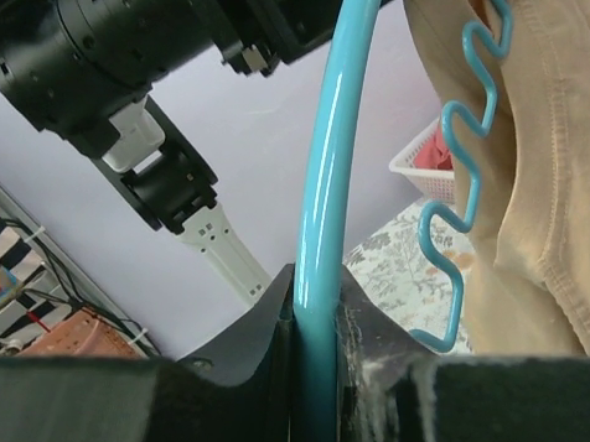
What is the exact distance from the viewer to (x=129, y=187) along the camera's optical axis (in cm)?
51.8

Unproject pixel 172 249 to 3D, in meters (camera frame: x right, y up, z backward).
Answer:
(-0.229, -0.053, -0.926)

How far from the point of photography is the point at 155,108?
525 millimetres

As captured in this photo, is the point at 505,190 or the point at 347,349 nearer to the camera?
the point at 347,349

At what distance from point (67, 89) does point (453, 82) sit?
0.602ft

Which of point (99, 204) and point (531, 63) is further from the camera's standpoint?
point (99, 204)

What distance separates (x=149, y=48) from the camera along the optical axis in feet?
0.68

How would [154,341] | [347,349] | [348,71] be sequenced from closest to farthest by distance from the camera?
[347,349] → [348,71] → [154,341]

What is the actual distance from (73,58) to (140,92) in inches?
1.32

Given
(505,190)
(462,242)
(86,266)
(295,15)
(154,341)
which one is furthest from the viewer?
(154,341)

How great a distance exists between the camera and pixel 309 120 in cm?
93.8

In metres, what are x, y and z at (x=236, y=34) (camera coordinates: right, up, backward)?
(-0.022, 0.072, -0.185)

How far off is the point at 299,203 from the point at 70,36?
2.565ft

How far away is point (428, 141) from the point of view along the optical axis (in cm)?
96.1

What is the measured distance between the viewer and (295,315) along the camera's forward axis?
0.10m

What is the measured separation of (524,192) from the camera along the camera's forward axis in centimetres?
24.1

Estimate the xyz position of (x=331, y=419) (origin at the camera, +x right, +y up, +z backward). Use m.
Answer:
(0.007, -0.040, -0.097)

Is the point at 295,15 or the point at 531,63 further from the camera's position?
the point at 531,63

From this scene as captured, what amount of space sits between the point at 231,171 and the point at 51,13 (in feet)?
2.34

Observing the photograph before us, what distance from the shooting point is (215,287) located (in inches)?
38.40

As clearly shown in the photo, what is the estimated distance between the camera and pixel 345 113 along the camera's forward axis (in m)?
0.11

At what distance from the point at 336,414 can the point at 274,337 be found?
0.075ft

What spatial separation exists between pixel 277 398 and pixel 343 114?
66 millimetres
